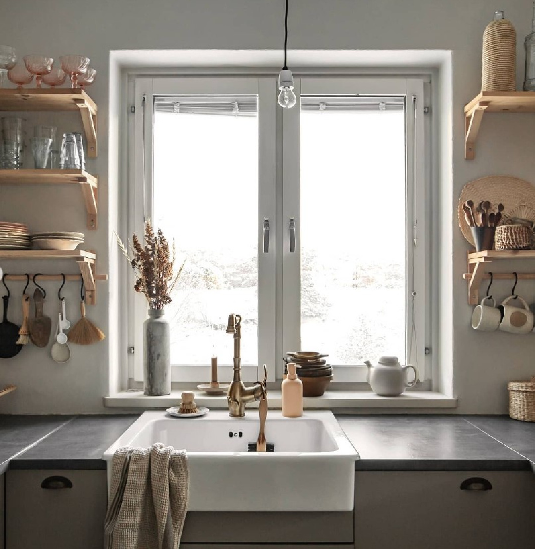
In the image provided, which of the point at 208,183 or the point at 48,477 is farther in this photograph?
the point at 208,183

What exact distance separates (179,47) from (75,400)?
1405 mm

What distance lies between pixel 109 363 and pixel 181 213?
0.66m

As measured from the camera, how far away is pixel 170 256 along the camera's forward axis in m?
2.42

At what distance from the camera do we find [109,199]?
232 cm

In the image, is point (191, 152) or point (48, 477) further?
point (191, 152)

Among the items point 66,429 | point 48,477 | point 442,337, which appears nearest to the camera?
point 48,477

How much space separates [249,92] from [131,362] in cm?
120

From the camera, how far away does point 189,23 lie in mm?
2314

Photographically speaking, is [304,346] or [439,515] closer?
[439,515]

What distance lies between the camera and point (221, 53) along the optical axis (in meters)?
2.35

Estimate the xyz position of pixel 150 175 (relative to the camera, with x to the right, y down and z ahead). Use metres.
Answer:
(-0.48, -0.40, 2.47)

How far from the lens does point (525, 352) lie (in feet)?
7.59

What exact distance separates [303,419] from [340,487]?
0.47 metres

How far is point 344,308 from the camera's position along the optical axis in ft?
8.09

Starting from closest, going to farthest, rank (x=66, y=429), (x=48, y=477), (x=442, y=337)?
(x=48, y=477), (x=66, y=429), (x=442, y=337)

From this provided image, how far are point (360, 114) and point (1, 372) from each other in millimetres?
1745

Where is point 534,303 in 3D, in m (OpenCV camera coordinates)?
(1.02, 0.11, 2.30)

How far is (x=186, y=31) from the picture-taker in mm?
2312

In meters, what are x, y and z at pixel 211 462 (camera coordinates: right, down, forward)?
(-0.16, 0.53, 1.71)

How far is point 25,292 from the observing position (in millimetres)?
2295

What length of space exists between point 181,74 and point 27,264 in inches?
38.5

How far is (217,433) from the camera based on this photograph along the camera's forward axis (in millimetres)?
2146
